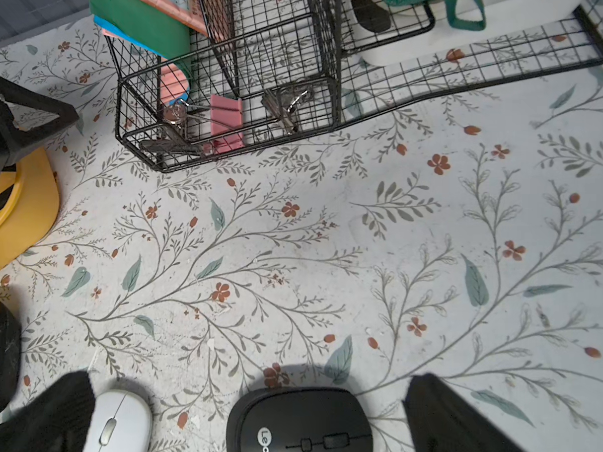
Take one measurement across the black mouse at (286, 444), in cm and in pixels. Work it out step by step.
Physical span ≈ 9.7 cm
Edges: (227, 449), (372, 439)
Apparent span = √((372 - 227)² + (449 - 439)²) = 145 px
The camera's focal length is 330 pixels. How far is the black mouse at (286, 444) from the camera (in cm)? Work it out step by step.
Depth = focal length · physical span / apparent span = 330 · 9.7 / 145 = 22.1 cm
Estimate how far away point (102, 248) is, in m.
0.339
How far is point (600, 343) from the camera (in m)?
0.216
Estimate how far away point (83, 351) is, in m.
0.306
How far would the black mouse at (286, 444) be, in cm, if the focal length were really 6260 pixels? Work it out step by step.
Depth = focal length · physical span / apparent span = 6260 · 9.7 / 145 = 418.8 cm
